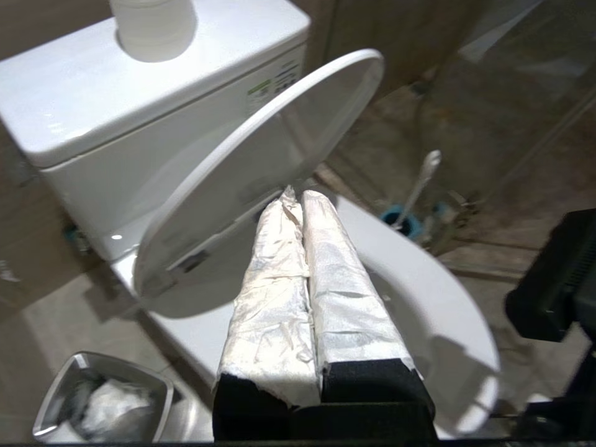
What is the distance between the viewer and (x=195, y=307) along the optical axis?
25.67 inches

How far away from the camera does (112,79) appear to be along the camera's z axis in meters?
0.476

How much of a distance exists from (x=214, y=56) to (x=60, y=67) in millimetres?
192

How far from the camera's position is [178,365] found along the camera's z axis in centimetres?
103.2

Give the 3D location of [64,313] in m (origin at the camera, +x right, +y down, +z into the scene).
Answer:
(-0.665, 0.257, 1.078)

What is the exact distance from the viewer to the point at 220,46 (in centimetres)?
53.1

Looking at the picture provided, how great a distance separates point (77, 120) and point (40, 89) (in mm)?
70

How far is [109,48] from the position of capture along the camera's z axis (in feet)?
1.647

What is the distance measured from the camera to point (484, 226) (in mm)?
1295

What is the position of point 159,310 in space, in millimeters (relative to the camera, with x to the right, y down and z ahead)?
(-230, 143, 644)

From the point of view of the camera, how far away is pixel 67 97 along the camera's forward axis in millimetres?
453

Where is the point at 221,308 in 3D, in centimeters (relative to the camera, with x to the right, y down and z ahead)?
(-12.9, 14.1, 65.5)

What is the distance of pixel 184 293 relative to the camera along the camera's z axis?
662 mm

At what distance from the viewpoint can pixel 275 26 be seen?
565 millimetres
